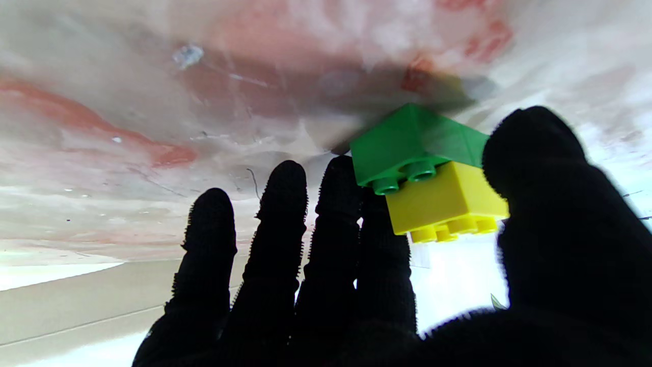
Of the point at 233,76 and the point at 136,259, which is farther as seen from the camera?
the point at 136,259

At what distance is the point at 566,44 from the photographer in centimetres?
7.8

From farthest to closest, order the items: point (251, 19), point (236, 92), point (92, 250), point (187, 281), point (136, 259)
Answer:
point (136, 259), point (92, 250), point (187, 281), point (236, 92), point (251, 19)

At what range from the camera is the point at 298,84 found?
0.083 meters

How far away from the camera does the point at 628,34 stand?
76 millimetres

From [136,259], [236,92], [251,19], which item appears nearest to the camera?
[251,19]

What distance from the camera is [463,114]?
0.355 feet

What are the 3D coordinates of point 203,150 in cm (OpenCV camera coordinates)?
(-4.6, -1.3, 11.3)

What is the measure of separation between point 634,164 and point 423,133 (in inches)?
9.15

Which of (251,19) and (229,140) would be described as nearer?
(251,19)

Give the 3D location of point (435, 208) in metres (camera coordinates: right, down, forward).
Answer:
(0.041, 0.009, 0.097)

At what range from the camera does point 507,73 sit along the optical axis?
8.7cm

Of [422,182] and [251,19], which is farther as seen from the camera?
[422,182]

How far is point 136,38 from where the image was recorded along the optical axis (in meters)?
0.063

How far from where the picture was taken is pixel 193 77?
75 mm

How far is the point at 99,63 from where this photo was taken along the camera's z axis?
6.8cm

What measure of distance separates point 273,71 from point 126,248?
30.2 centimetres

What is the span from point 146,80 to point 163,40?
0.016 m

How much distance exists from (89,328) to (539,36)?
1.576 feet

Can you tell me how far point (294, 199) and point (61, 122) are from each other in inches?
3.16

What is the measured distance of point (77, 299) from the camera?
13.52 inches

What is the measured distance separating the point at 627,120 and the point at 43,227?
347 mm

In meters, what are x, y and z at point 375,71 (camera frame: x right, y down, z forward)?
(0.017, -0.032, 0.080)
